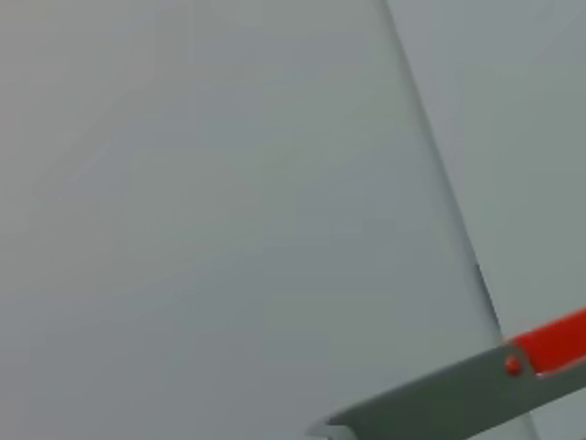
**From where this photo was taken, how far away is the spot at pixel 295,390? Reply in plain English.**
The spot at pixel 295,390 has a depth from the camera of 34.1 in.

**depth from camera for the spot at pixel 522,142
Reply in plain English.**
The estimated depth of the spot at pixel 522,142 from the camera is 32.4 in.

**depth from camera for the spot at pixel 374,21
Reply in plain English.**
Seen from the camera, the spot at pixel 374,21 lies at a depth of 36.1 in.

